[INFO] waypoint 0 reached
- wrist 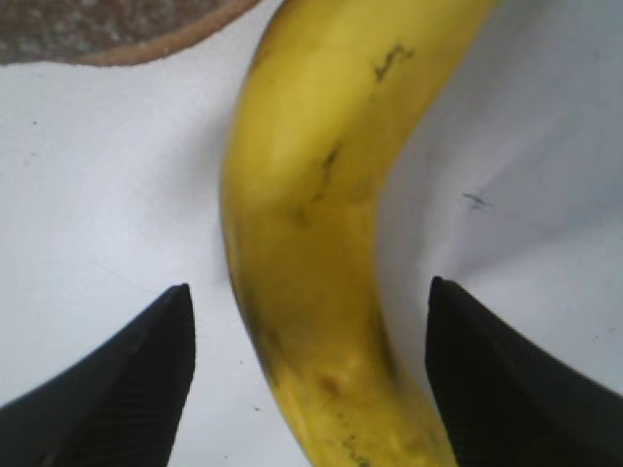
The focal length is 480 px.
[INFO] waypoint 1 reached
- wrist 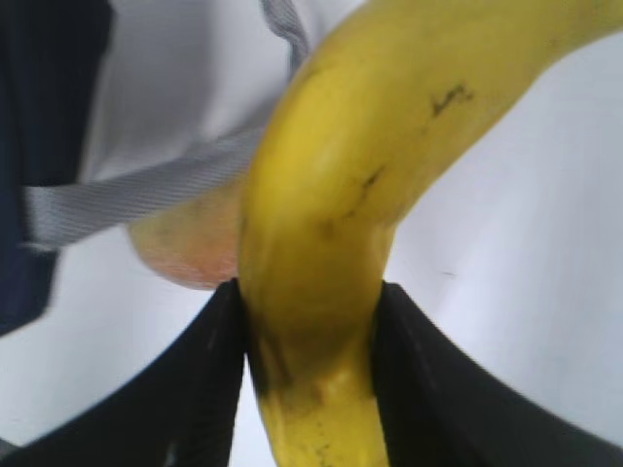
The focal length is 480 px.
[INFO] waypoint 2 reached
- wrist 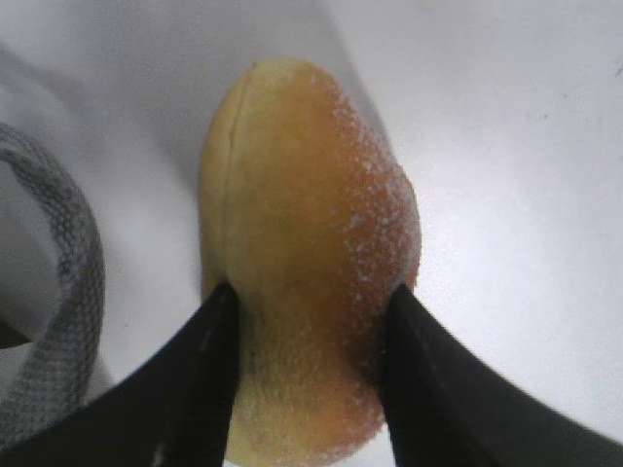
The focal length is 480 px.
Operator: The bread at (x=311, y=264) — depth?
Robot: The depth of the bread at (x=311, y=264) is 10.2 centimeters.
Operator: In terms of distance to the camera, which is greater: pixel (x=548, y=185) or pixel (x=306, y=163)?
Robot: Of pixel (x=548, y=185) and pixel (x=306, y=163), the one with the larger depth is pixel (x=548, y=185).
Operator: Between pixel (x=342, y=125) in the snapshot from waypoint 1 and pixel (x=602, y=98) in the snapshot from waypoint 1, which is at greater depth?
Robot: Measured from the camera, the farther of pixel (x=342, y=125) in the snapshot from waypoint 1 and pixel (x=602, y=98) in the snapshot from waypoint 1 is pixel (x=602, y=98) in the snapshot from waypoint 1.
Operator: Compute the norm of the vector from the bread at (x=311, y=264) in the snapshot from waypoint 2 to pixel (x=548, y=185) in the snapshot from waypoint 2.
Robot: In the real scene, the bread at (x=311, y=264) in the snapshot from waypoint 2 and pixel (x=548, y=185) in the snapshot from waypoint 2 are separated by 9.8 centimeters, point to point.
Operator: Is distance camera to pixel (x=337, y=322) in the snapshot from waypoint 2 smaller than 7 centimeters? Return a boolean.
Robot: false
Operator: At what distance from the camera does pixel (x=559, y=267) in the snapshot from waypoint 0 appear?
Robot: Relative to the camera, pixel (x=559, y=267) in the snapshot from waypoint 0 sits at a depth of 13.7 centimeters.
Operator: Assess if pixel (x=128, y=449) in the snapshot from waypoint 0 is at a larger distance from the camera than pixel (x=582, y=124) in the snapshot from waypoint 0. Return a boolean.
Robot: false
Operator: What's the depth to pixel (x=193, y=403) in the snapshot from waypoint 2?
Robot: Pixel (x=193, y=403) in the snapshot from waypoint 2 is at a depth of 7.4 centimeters.
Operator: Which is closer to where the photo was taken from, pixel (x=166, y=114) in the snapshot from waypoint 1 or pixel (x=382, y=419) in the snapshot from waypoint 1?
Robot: Of pixel (x=166, y=114) in the snapshot from waypoint 1 and pixel (x=382, y=419) in the snapshot from waypoint 1, the camera is closer to pixel (x=382, y=419) in the snapshot from waypoint 1.
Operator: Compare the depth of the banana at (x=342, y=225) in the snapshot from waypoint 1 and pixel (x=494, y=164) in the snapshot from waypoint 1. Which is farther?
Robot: Given the banana at (x=342, y=225) in the snapshot from waypoint 1 and pixel (x=494, y=164) in the snapshot from waypoint 1, the farther one from the lens is pixel (x=494, y=164) in the snapshot from waypoint 1.
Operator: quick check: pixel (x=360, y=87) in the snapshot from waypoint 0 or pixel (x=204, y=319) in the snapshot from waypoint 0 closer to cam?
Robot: Comparing pixel (x=360, y=87) in the snapshot from waypoint 0 with pixel (x=204, y=319) in the snapshot from waypoint 0, the nearer to the camera is pixel (x=360, y=87) in the snapshot from waypoint 0.
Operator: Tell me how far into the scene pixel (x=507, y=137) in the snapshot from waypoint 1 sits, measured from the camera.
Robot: Pixel (x=507, y=137) in the snapshot from waypoint 1 sits 24.2 centimeters from the camera.
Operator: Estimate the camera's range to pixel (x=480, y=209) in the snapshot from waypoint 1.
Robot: In camera coordinates, pixel (x=480, y=209) in the snapshot from waypoint 1 has a depth of 25.2 centimeters.
